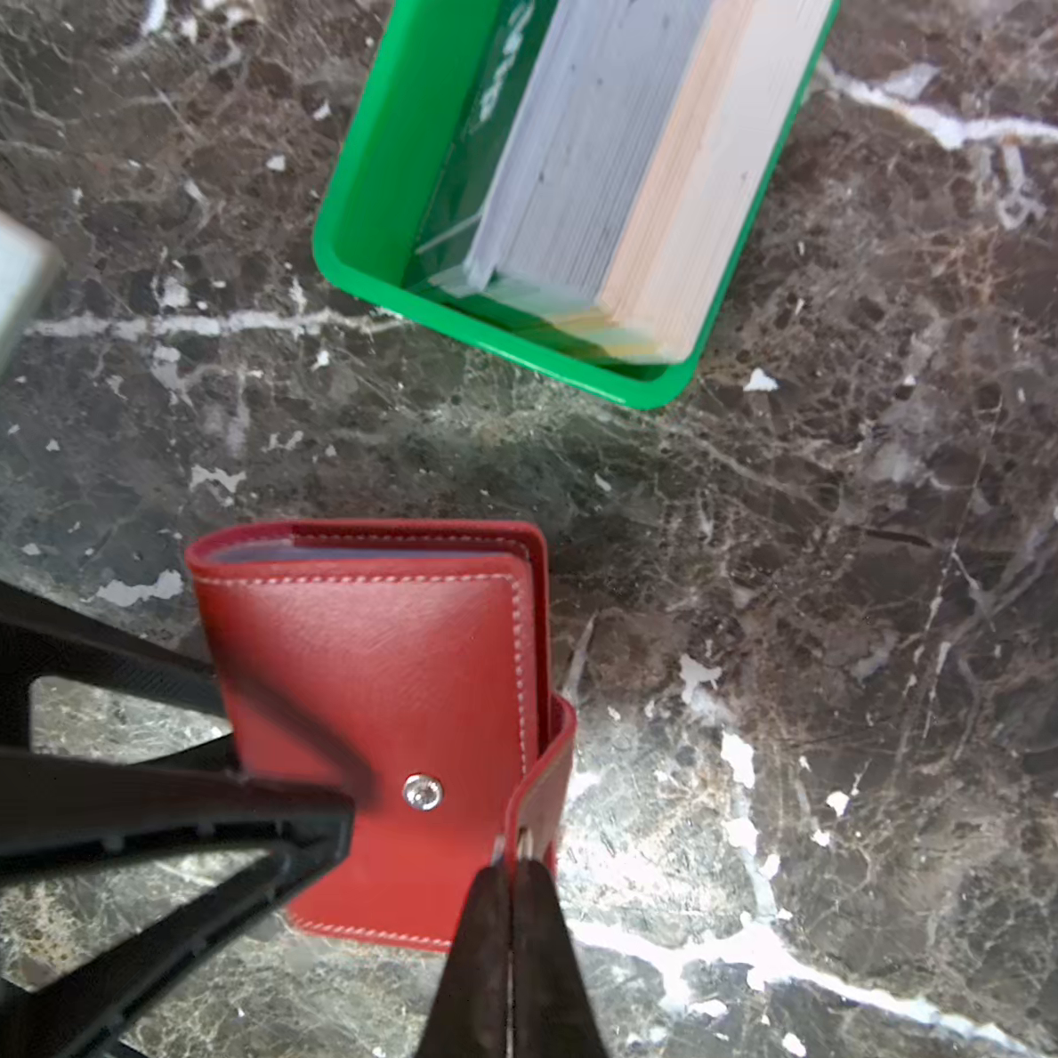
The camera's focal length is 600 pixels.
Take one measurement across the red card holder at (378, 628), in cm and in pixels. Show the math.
True span ~ 7.4 cm
Edges: (240, 756), (562, 700)
Span in pixels = sqrt((562 - 240)**2 + (756 - 700)**2) = 327 px
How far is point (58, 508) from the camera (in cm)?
20.2
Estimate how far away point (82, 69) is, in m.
0.198
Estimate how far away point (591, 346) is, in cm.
14.7
